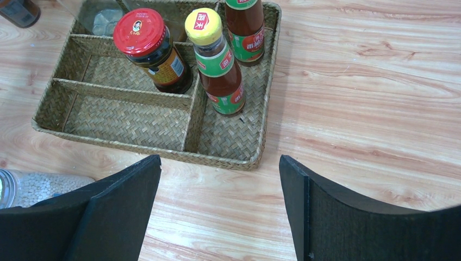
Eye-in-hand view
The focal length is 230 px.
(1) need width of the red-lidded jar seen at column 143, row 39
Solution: roughly 5.5 centimeters
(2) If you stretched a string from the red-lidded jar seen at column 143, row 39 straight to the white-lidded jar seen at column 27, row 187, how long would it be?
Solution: roughly 21.9 centimeters
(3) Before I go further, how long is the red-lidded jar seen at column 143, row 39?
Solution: roughly 14.0 centimeters
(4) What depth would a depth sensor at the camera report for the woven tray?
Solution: roughly 41.6 centimeters
